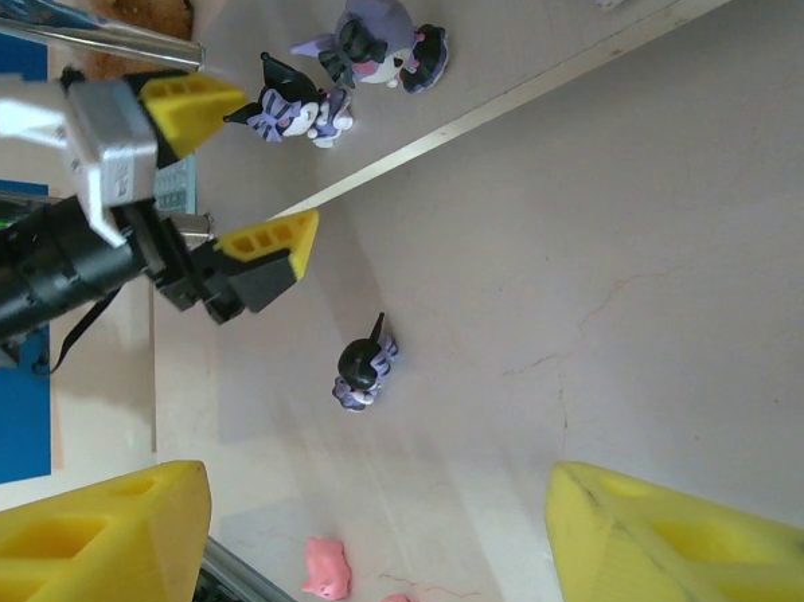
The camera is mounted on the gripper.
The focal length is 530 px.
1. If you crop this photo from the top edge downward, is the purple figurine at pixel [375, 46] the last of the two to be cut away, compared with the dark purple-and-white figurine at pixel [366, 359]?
no
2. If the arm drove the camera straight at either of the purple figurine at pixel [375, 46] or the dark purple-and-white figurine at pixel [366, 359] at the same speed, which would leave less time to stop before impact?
the purple figurine
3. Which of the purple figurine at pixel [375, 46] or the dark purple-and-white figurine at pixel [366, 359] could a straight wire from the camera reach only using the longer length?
the dark purple-and-white figurine
